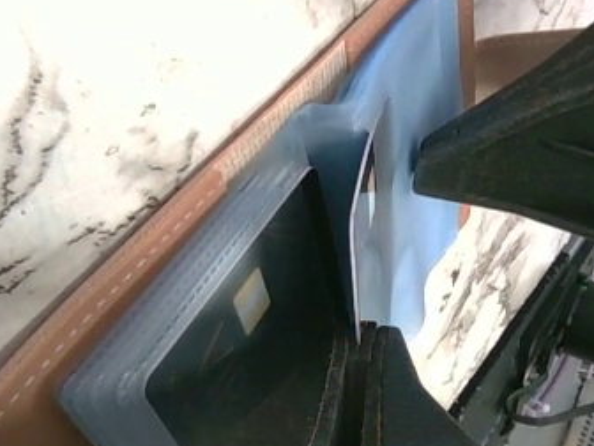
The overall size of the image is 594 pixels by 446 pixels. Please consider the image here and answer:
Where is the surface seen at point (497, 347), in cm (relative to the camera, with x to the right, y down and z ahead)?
(12.7, 7.9, 42.4)

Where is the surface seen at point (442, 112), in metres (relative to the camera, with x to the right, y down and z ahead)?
(0.042, -0.031, 0.195)

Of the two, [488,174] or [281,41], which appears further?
[488,174]

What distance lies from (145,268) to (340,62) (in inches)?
2.54

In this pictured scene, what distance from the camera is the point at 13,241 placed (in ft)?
0.326

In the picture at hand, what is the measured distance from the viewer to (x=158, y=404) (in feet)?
0.363

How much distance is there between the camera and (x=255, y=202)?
12.6cm

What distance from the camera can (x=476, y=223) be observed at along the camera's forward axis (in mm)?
279

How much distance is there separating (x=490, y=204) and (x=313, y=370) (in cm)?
9.2

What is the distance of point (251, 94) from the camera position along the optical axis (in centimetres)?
13.2

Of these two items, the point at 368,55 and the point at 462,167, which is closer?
the point at 368,55

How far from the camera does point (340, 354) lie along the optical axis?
4.78 inches

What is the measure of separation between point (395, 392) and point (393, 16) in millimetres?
98

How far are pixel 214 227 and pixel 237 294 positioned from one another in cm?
1.3

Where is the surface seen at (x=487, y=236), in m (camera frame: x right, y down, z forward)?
(0.084, 0.006, 0.298)

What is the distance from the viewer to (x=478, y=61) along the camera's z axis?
216 millimetres

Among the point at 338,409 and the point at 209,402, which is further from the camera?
the point at 209,402

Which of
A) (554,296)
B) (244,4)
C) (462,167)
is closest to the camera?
(244,4)

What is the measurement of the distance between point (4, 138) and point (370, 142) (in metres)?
0.076

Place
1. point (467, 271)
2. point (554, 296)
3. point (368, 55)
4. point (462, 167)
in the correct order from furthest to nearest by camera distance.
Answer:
point (554, 296) → point (467, 271) → point (462, 167) → point (368, 55)

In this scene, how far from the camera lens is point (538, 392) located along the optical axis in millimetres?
526

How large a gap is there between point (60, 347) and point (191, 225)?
0.098 feet

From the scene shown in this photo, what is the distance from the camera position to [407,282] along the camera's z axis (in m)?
0.202
